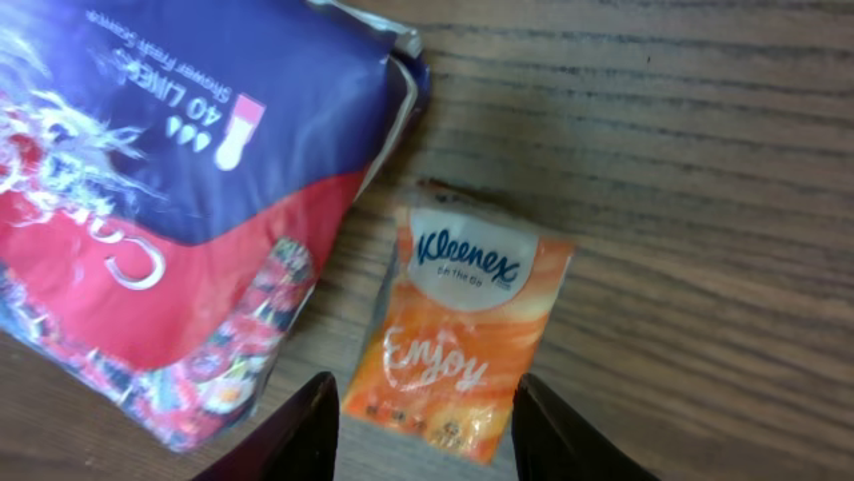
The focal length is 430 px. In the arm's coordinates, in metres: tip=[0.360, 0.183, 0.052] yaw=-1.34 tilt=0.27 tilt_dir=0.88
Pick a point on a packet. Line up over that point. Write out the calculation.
Packet: at (478, 266)
Where the gripper would land: (439, 343)
Error right in the picture ≈ 0.010 m
Error up in the picture ≈ 0.022 m
Picture right, in the arm's axes = (cos(yaw), sin(yaw)) = (cos(-1.34), sin(-1.34)) = (0.229, -0.973)
Picture up, in the arm's axes = (-sin(yaw), cos(yaw)) = (0.973, 0.229)
Move = error right × picture right + error up × picture up = 0.010 × (0.229, -0.973) + 0.022 × (0.973, 0.229) = (0.024, -0.005) m
Target = tip + move = (0.360, 0.183) + (0.024, -0.005) = (0.384, 0.178) m
Distance to move = √(0.024² + (-0.005)²) = 0.025 m
Lined up already (within 0.02 m)? 0.025 ≥ 0.02, so no
